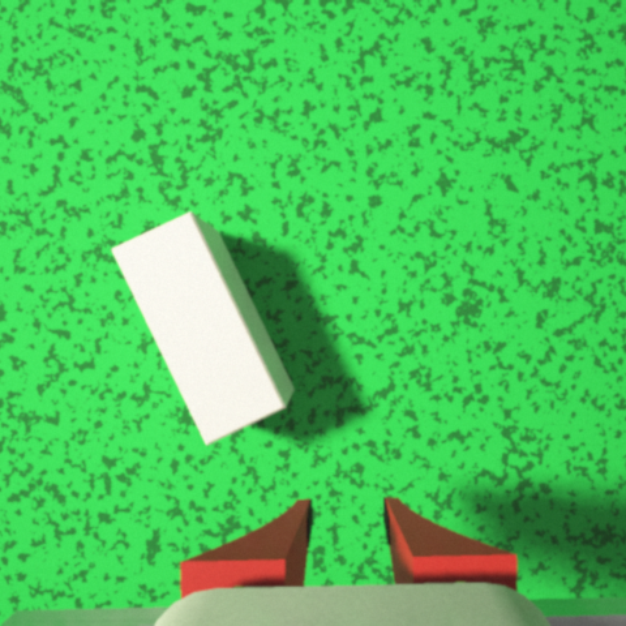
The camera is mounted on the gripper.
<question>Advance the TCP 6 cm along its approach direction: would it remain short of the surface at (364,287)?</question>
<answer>Yes.</answer>
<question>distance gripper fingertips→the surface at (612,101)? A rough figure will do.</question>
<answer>20 cm in a straight line.</answer>
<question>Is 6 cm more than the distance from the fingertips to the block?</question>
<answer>No.</answer>
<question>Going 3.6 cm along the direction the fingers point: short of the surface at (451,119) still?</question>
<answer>Yes.</answer>
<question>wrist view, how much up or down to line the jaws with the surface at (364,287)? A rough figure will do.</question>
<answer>The surface at (364,287) is 7 cm up.</answer>
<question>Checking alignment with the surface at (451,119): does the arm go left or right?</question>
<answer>I'm going with right.</answer>
